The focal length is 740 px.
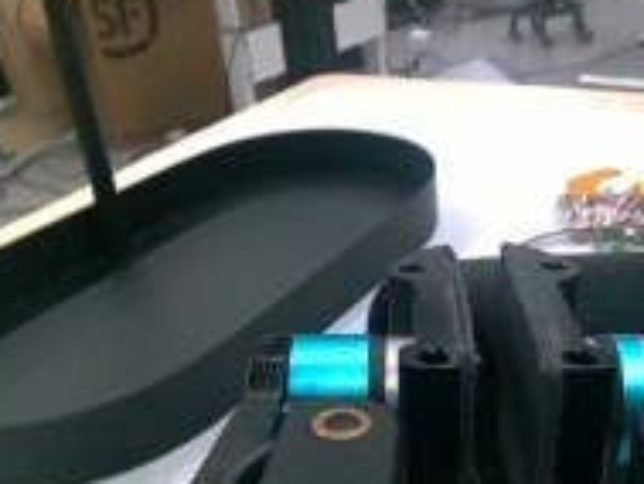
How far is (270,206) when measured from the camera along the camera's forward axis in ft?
1.488

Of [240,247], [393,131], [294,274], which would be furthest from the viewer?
[393,131]

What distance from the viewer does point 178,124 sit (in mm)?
2780

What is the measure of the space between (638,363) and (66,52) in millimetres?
338

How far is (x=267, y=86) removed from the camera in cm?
238.6

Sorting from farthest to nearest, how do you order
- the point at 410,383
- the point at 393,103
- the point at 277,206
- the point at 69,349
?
the point at 393,103, the point at 277,206, the point at 69,349, the point at 410,383

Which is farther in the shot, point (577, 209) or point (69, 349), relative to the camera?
point (577, 209)

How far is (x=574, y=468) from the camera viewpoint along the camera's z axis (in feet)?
0.268

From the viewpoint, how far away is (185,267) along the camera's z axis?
0.393 meters

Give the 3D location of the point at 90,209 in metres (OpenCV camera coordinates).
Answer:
(-0.118, -0.016, 0.402)

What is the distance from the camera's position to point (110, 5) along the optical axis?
253.8cm

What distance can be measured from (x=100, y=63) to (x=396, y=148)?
7.611ft

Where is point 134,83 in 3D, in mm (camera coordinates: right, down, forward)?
(-622, -530, 2650)

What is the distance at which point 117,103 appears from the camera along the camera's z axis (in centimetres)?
263.5

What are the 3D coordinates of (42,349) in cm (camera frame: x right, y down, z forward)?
(-12.2, 4.8, 34.1)

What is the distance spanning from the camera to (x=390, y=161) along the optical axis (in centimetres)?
44.6

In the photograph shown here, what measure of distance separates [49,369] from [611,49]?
3.261 metres

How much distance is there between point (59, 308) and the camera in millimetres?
371

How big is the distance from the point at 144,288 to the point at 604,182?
256mm

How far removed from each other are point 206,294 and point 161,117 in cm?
247.2

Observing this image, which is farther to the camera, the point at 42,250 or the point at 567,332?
the point at 42,250

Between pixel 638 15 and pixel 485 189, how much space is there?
367.4cm

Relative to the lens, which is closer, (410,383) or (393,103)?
(410,383)
